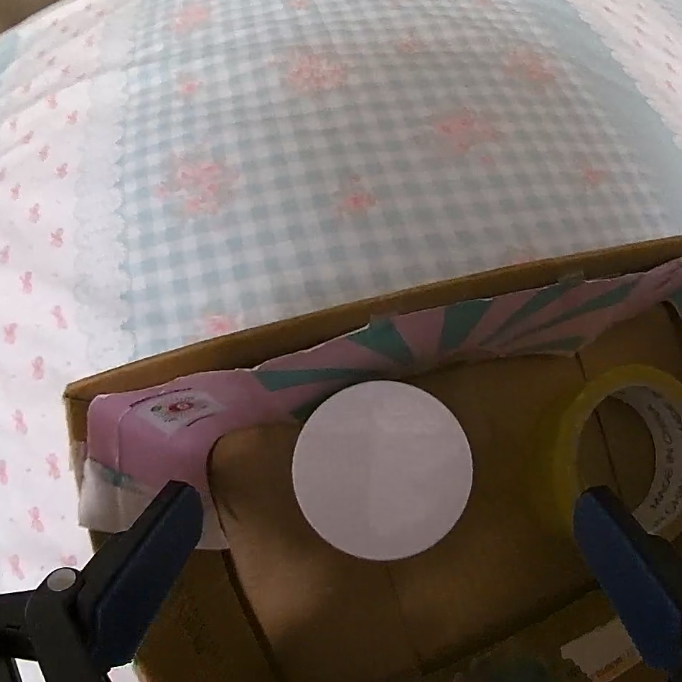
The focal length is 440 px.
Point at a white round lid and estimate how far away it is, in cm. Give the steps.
Location: (383, 461)
Opposite edges: (292, 470), (472, 470)
Size in pixels = 472 - 292 = 180 px
True size: about 6.8 cm
Distance = focal length * true size / size in pixels = 440 * 6.8 / 180 = 16.6 cm
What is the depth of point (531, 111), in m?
0.27
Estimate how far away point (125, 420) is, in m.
0.14
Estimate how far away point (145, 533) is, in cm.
8.0
